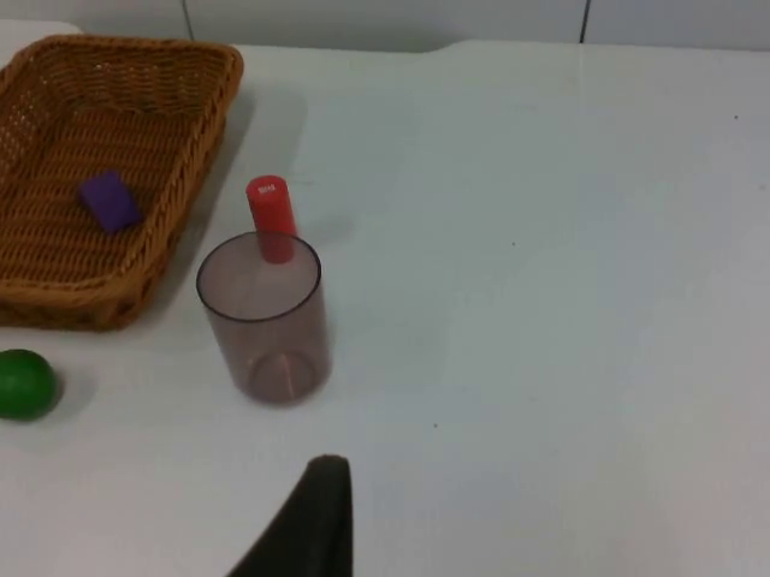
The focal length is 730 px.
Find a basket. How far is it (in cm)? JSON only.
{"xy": [94, 105], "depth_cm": 67.4}
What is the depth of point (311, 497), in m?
0.099
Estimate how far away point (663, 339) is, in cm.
49.0
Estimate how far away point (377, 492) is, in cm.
42.3
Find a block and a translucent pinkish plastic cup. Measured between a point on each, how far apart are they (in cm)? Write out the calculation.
Block: pixel (105, 195), depth ≈ 54.8 cm
Translucent pinkish plastic cup: pixel (262, 299), depth ≈ 46.0 cm
Gap in the image plane ≈ 15.3 cm
Depth gap = 54.8 - 46.0 = 8.8 cm
Total distance = √(gap in the image plane² + depth gap²) = √(15.3² + 8.8²) = 17.7 cm
